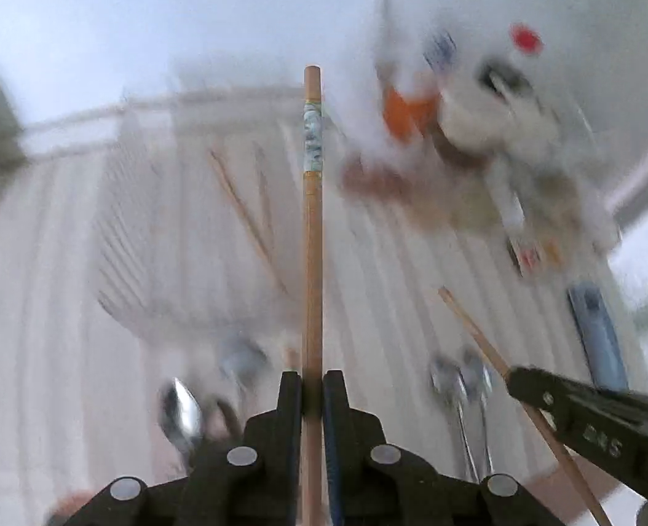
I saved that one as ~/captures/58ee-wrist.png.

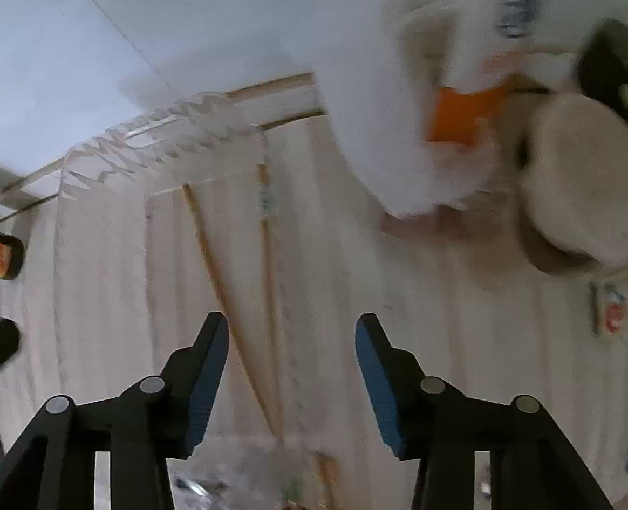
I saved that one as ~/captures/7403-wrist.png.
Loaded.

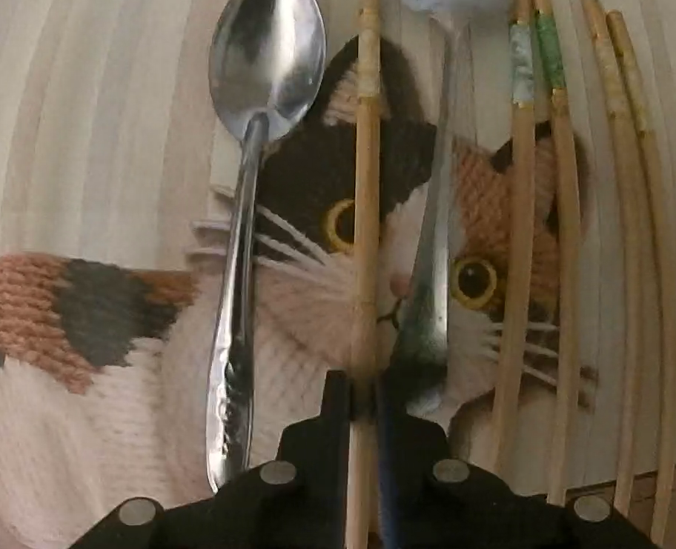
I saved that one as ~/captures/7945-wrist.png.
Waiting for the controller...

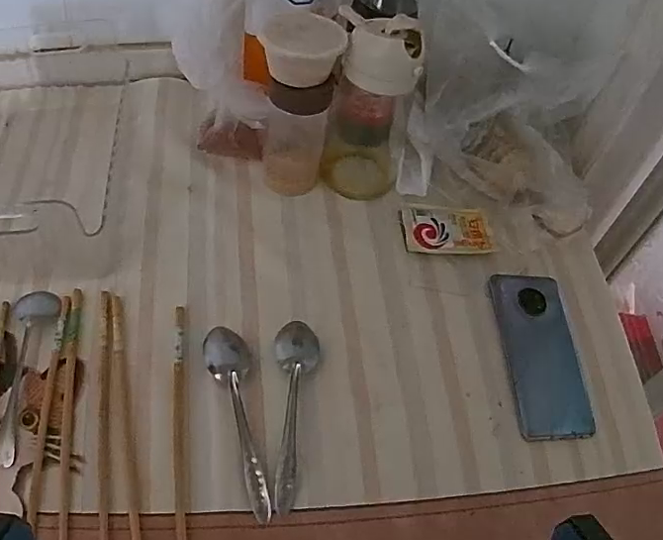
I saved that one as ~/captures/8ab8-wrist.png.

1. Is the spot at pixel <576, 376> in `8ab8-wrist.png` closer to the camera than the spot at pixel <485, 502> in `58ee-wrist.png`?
No
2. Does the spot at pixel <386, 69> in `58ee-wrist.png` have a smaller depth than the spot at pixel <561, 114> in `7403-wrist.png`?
No
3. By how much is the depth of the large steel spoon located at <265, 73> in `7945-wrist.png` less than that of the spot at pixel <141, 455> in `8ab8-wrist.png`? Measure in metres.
0.291
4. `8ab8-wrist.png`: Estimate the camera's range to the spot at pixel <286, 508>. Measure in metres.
0.404
